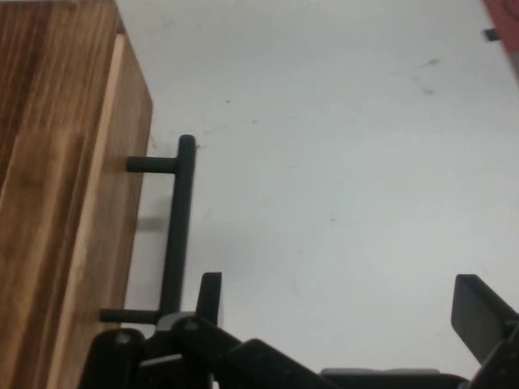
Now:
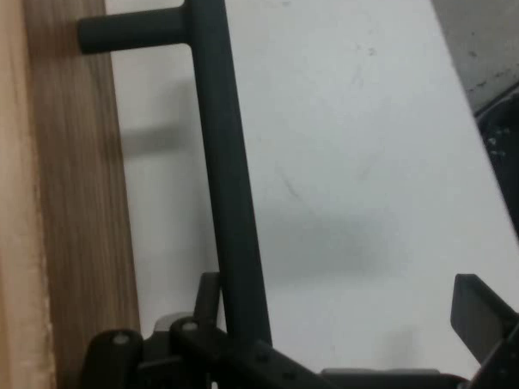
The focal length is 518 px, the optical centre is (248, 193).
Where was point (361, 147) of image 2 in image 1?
out of view
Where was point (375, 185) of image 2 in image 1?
out of view
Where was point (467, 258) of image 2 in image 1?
out of view
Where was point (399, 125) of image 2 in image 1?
out of view
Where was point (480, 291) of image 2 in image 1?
on the gripper
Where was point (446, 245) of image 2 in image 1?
out of view
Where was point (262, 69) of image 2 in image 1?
[470, 196]
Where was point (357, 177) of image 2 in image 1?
out of view
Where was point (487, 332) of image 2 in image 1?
on the gripper
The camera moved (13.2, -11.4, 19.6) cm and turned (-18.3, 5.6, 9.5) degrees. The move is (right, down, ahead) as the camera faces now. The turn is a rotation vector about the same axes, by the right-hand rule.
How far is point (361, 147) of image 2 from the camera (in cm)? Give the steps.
Same point in image 1: out of view, so can't triangulate
Depth ~ 25.9 cm
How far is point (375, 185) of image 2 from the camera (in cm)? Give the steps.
Same point in image 1: out of view, so can't triangulate
Depth ~ 25.6 cm
